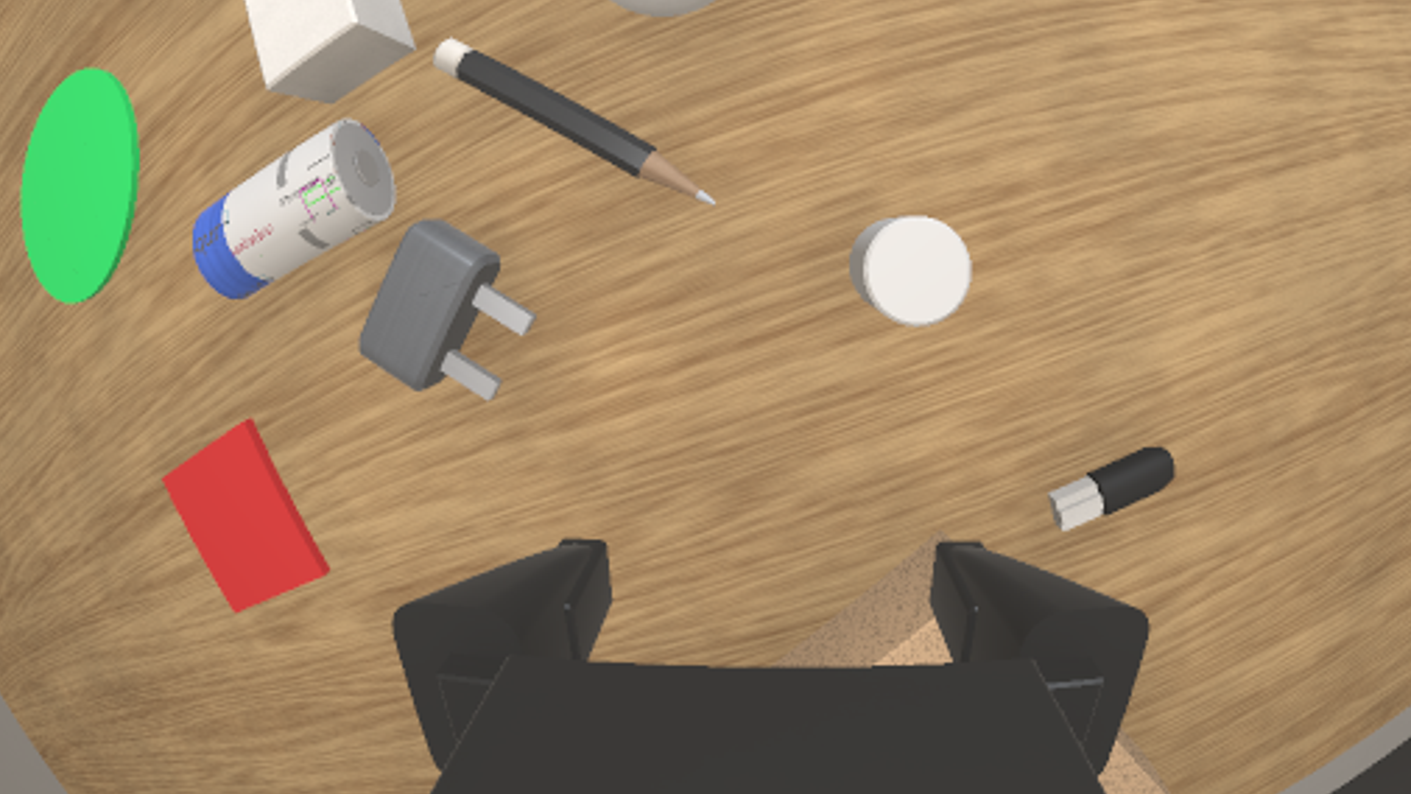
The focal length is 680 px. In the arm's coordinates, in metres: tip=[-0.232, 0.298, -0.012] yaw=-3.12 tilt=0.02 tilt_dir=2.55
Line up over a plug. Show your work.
Plug: pixel (437, 308)
Where the gripper would land: (767, 453)
Offset right in the image ~ -0.089 m
Offset up in the image ~ 0.048 m
Image right, in the arm's axes = (cos(yaw), sin(yaw)) = (cos(-3.12), sin(-3.12)) = (-1.000, -0.022)
Image up, in the arm's axes = (-sin(yaw), cos(yaw)) = (0.022, -1.000)
Move = offset right * image right + offset up * image up = -0.089 * (-1.000, -0.022) + 0.048 * (0.022, -1.000) = (0.090, -0.046) m
Goal = tip + move = (-0.232, 0.298) + (0.090, -0.046) = (-0.142, 0.252) m
Distance to move = sqrt(0.090**2 + (-0.046)**2) = 0.101 m
Lined up before moving (within 0.02 m)? 0.101 >= 0.02, so no
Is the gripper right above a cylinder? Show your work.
Cylinder: pixel (912, 269)
Where the gripper would land: (767, 453)
Offset right in the image ~ 0.034 m
Offset up in the image ~ 0.056 m
Image right, in the arm's axes = (cos(yaw), sin(yaw)) = (cos(-3.12), sin(-3.12)) = (-1.000, -0.022)
Image up, in the arm's axes = (-sin(yaw), cos(yaw)) = (0.022, -1.000)
Move = offset right * image right + offset up * image up = 0.034 * (-1.000, -0.022) + 0.056 * (0.022, -1.000) = (-0.033, -0.057) m
Goal = tip + move = (-0.232, 0.298) + (-0.033, -0.057) = (-0.265, 0.241) m
Distance to move = sqrt((-0.033)**2 + (-0.057)**2) = 0.066 m
Lined up (within 0.02 m)? 0.066 >= 0.02, so no
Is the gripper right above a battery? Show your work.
Battery: pixel (294, 211)
Where the gripper would land: (767, 453)
Offset right in the image ~ -0.129 m
Offset up in the image ~ 0.079 m
Image right, in the arm's axes = (cos(yaw), sin(yaw)) = (cos(-3.12), sin(-3.12)) = (-1.000, -0.022)
Image up, in the arm's axes = (-sin(yaw), cos(yaw)) = (0.022, -1.000)
Move = offset right * image right + offset up * image up = -0.129 * (-1.000, -0.022) + 0.079 * (0.022, -1.000) = (0.131, -0.076) m
Goal = tip + move = (-0.232, 0.298) + (0.131, -0.076) = (-0.101, 0.222) m
Distance to move = sqrt(0.131**2 + (-0.076)**2) = 0.151 m
Lined up (within 0.02 m)? 0.151 >= 0.02, so no
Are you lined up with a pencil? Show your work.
Pencil: pixel (563, 116)
Where the gripper would land: (767, 453)
Offset right in the image ~ -0.056 m
Offset up in the image ~ 0.098 m
Image right, in the arm's axes = (cos(yaw), sin(yaw)) = (cos(-3.12), sin(-3.12)) = (-1.000, -0.022)
Image up, in the arm's axes = (-sin(yaw), cos(yaw)) = (0.022, -1.000)
Move = offset right * image right + offset up * image up = -0.056 * (-1.000, -0.022) + 0.098 * (0.022, -1.000) = (0.058, -0.097) m
Goal = tip + move = (-0.232, 0.298) + (0.058, -0.097) = (-0.174, 0.201) m
Distance to move = sqrt(0.058**2 + (-0.097)**2) = 0.113 m
Lined up (within 0.02 m)? 0.113 >= 0.02, so no
